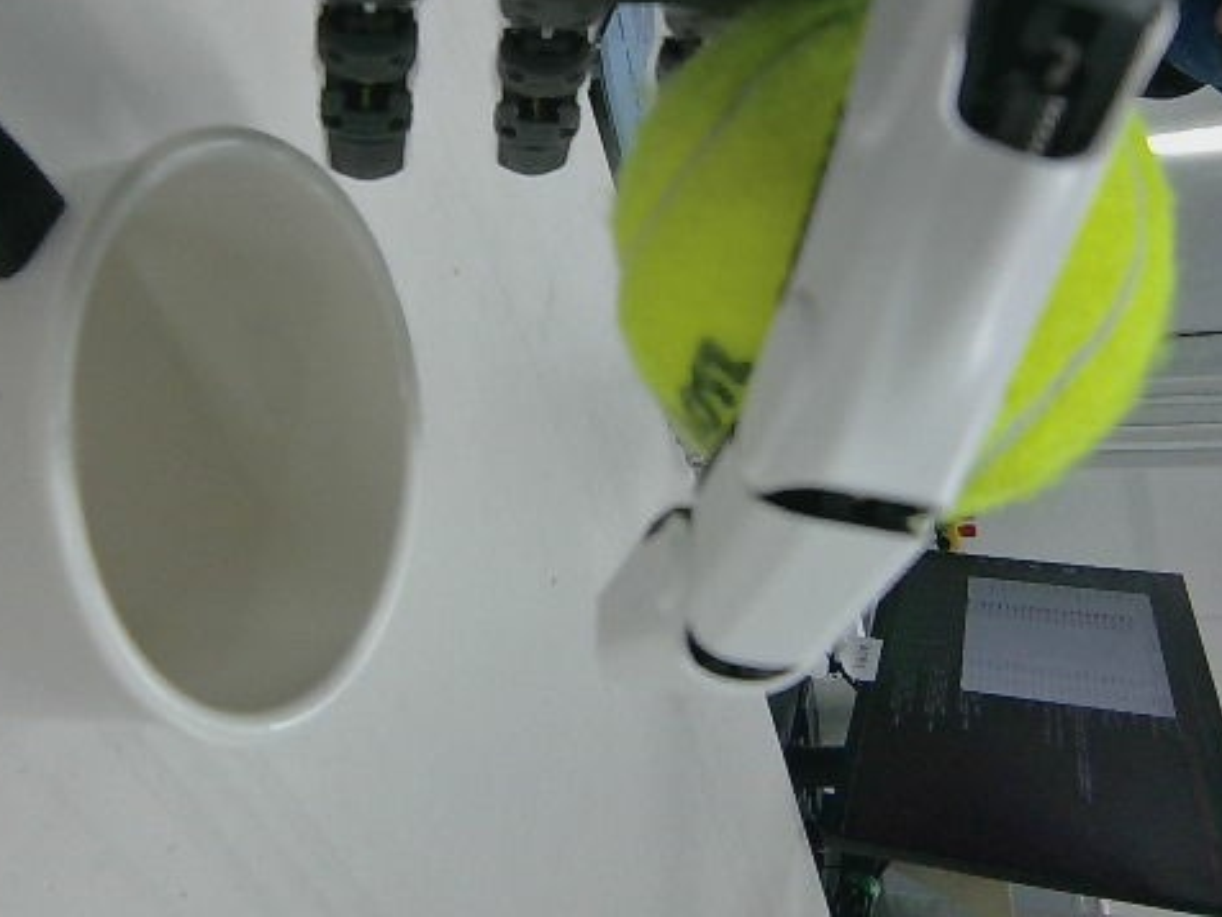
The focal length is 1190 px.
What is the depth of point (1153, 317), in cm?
11.0
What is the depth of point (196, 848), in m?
0.29
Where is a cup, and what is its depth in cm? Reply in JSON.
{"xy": [8, 481], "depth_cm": 15.0}
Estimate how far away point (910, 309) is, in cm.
8.4
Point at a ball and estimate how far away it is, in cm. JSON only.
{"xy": [722, 170], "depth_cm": 10.8}
